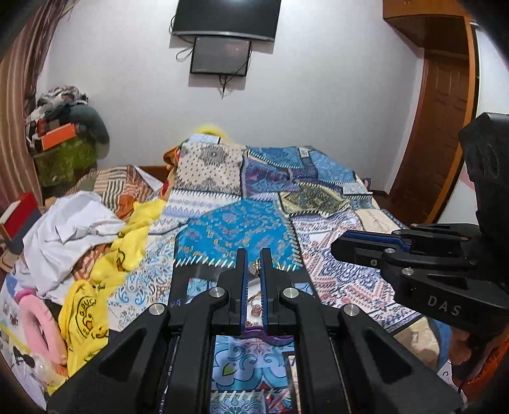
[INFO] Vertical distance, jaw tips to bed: 139 millimeters
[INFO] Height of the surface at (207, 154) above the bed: 29 millimeters
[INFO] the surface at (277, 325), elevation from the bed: 165 millimeters
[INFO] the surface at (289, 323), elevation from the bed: 167 millimeters
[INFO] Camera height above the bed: 234 millimeters
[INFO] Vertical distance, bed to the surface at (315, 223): 17 millimeters
